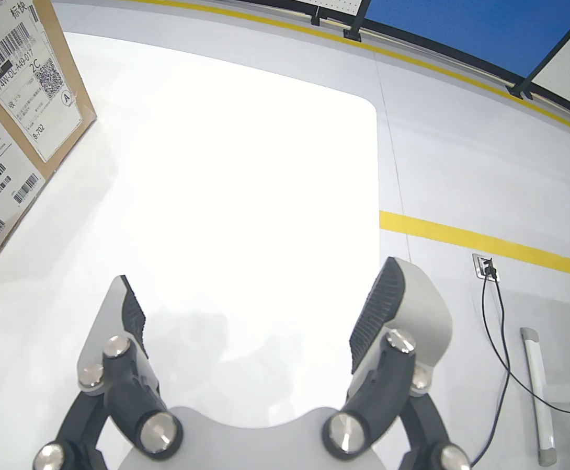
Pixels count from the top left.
The spot at pixel (6,93) has a depth from the camera of 7.1 inches.
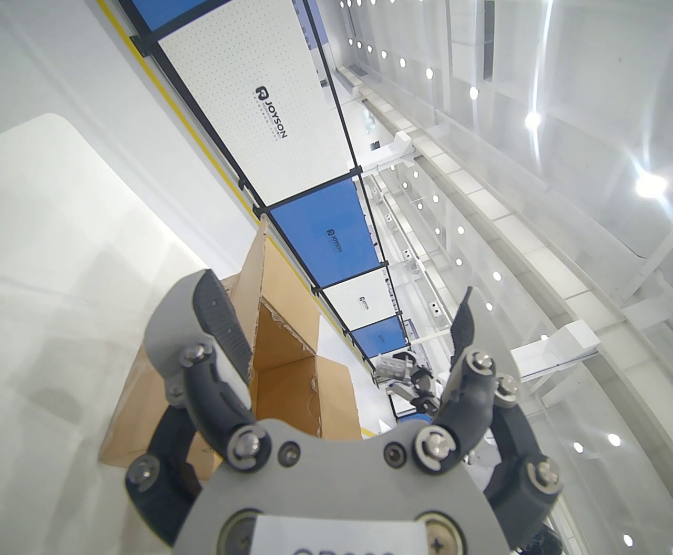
The spot at pixel (369,400) has a depth from the camera of 182.0 inches.
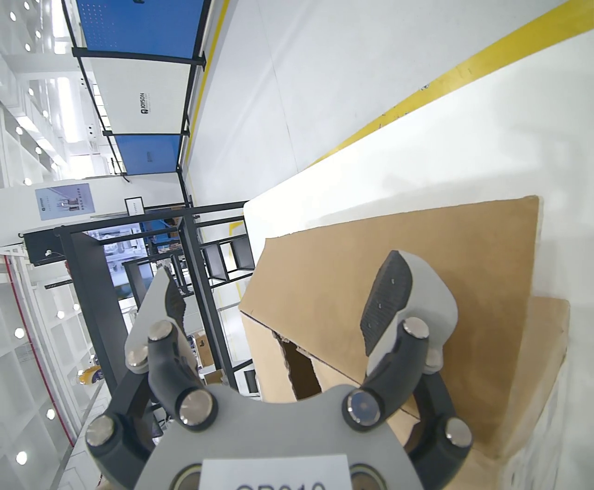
The spot at pixel (140,408) has a depth from the camera of 2.8 inches.
